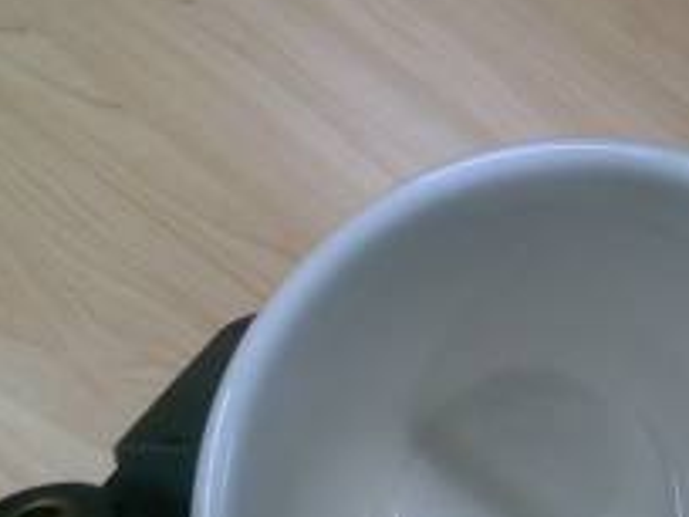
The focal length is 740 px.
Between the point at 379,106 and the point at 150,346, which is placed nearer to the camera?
the point at 150,346

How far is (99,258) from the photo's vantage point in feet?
1.09

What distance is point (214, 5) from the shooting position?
377 mm

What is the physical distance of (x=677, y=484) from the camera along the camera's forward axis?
8.7 centimetres

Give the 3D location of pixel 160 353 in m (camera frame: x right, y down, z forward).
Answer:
(-0.073, 0.039, 0.315)

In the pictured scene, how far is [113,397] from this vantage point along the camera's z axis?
0.31 meters

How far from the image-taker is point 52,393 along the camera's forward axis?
31.5cm

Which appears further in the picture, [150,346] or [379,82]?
[379,82]

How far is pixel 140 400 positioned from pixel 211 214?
0.08 m

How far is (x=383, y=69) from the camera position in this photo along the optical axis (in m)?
0.35

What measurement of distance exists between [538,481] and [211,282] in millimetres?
244

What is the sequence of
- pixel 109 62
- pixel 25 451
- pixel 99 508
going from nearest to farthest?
1. pixel 99 508
2. pixel 25 451
3. pixel 109 62

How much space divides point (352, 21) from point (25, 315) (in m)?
0.20

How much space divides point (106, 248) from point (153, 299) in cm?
3.2

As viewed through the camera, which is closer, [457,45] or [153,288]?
[153,288]

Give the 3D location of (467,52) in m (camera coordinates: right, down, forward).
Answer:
(0.060, -0.099, 0.352)

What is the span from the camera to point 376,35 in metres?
0.36

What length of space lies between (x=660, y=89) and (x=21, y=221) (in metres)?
0.29

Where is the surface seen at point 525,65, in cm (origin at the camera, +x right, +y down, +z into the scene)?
(8.7, -9.2, 34.6)

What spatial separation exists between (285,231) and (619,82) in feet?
0.56

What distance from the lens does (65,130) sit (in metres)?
0.36

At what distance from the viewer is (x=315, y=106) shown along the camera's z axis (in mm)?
350

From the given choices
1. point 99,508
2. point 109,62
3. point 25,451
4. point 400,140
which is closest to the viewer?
point 99,508
